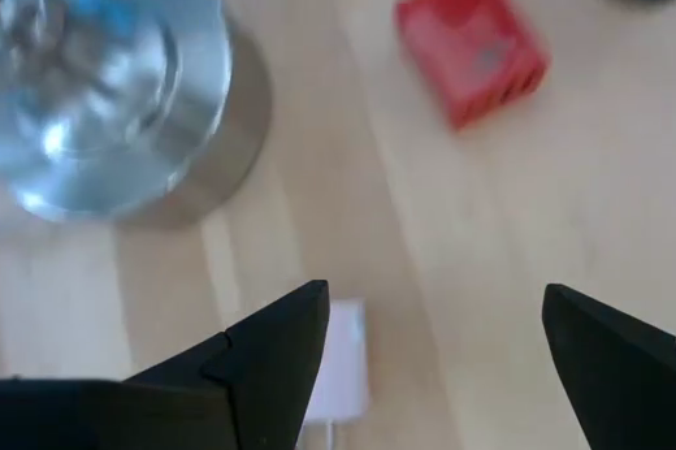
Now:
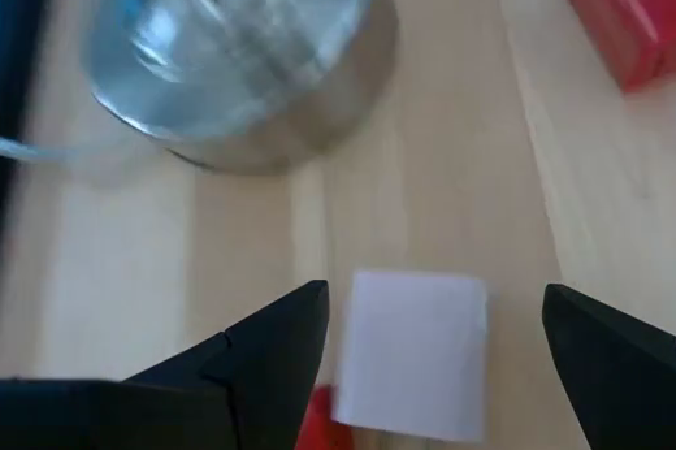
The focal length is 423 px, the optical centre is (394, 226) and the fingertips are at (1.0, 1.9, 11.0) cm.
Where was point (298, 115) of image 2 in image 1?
[200, 173]
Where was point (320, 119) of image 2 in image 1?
[217, 175]
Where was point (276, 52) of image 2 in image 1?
[169, 121]
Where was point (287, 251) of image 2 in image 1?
[208, 292]
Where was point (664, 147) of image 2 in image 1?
[485, 174]
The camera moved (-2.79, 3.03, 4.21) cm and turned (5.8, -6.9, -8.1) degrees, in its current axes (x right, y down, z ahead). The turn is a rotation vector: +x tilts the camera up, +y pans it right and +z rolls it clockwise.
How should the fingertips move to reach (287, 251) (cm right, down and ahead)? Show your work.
Same point in image 1: (208, 292)
Lens distortion: small
With the camera's turn undone = (208, 292) rotated by (-5.8, 6.9, 8.1) degrees = (253, 310)
Shift in y = 310 − 251 = 59 px
Pixels from centre = 310 − 226 = 84 px
Depth = (focal length × move down − pixels from centre × move ahead) ÷ shift = (423 × 3.03 − 84 × 4.21) ÷ 59 = (1281.69 − 353.64) ÷ 59 = 928.05 ÷ 59 = 15.7 cm
Right of the camera = (x − centre x) × depth ÷ focal length = (287 − 394) × 15.7 ÷ 423 = -4.0 cm
Down from the camera = (y − centre y) × depth ÷ focal length = (251 − 226) × 15.7 ÷ 423 = 0.9 cm
Offset = (right, down, depth) − fingertips = (-4.0, 0.9, 15.7) − (1.0, 1.9, 11.0) = (-5.0, -1.0, 4.7) cm
Between the fingers? no
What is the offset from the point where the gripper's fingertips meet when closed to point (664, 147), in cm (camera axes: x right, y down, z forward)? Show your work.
Same point in image 1: (485, 174)
Lens distortion: small
With the camera's turn undone = (485, 174) rotated by (-5.8, 6.9, 8.1) degrees = (543, 233)
Shift in x = 543 − 664 = -121 px
Pixels from centre = 543 − 394 = 149 px
Depth = (focal length × move right − pixels from centre × move ahead) ÷ shift = (423 × (-2.79) − 149 × 4.21) ÷ (-121) = (-1180.17 − 627.29) ÷ (-121) = -1807.46 ÷ (-121) = 14.9 cm
Right of the camera ≈ 9.6 cm
Down from the camera ≈ -2.9 cm
Offset = (right, down, depth) − fingertips = (9.6, -2.9, 14.9) − (1.0, 1.9, 11.0) = (8.6, -4.8, 3.9) cm
Between the fingers? no
